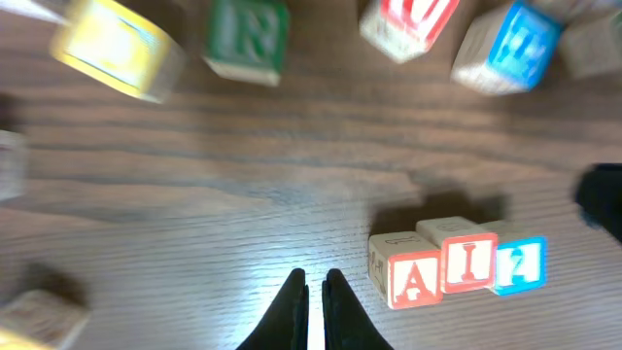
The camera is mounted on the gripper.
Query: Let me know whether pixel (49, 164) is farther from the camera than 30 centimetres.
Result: nope
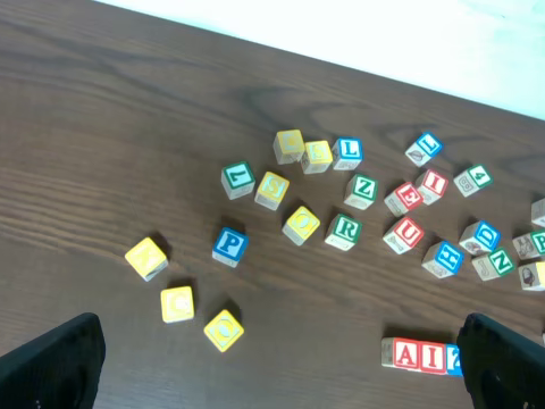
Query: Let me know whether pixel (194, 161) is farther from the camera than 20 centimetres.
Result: yep
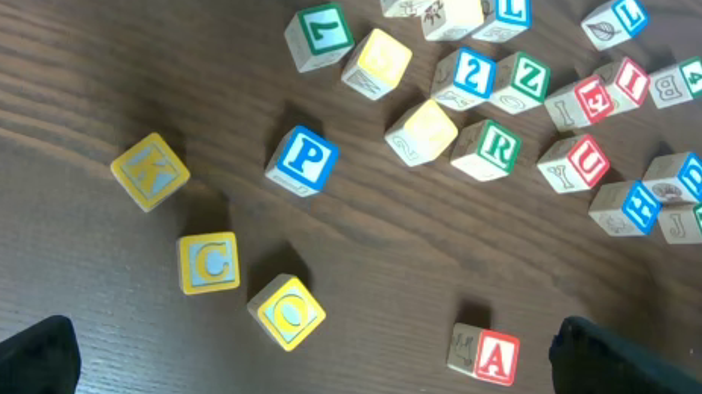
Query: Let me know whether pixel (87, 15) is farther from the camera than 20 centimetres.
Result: yep
